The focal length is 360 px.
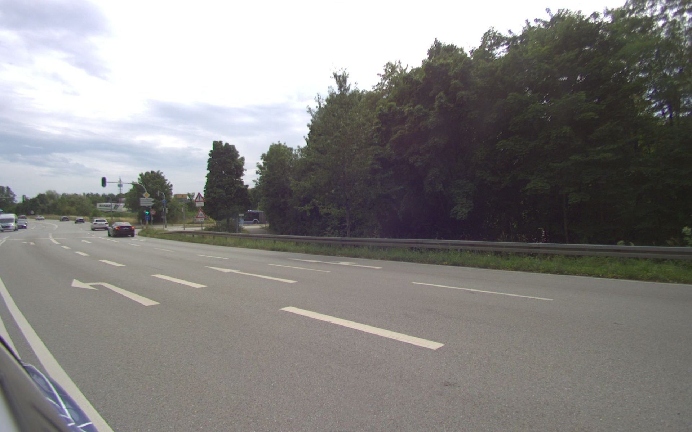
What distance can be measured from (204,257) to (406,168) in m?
10.7

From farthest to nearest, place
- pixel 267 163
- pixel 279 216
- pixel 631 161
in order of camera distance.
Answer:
pixel 279 216 → pixel 267 163 → pixel 631 161

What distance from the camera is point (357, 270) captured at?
11413 mm

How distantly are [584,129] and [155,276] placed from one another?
742 inches

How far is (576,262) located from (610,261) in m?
0.81

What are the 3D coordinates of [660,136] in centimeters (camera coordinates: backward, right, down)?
(-1395, 1242, -296)

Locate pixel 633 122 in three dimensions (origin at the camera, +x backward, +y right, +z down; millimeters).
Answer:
(-14561, 11859, -3654)

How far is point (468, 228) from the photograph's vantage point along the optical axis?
21.2 metres

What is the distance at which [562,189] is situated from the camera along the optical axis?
730 inches

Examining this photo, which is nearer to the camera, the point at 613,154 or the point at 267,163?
the point at 613,154

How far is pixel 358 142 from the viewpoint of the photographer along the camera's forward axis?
17.4 meters

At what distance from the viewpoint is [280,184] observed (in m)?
39.8

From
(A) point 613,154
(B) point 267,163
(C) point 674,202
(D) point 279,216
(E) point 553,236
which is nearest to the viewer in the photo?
(A) point 613,154

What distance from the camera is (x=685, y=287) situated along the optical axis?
7.64 metres

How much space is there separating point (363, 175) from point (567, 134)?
9163 millimetres

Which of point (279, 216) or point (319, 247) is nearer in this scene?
point (319, 247)

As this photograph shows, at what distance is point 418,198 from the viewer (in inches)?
972

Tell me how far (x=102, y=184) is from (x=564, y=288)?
143ft

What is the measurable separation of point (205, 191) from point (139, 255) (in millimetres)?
26955

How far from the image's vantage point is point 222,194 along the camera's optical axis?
140ft

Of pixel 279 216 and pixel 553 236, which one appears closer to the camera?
pixel 553 236

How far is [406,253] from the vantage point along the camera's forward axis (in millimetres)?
14222

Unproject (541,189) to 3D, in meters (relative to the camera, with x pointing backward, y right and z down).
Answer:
(-15.33, 8.58, -1.04)
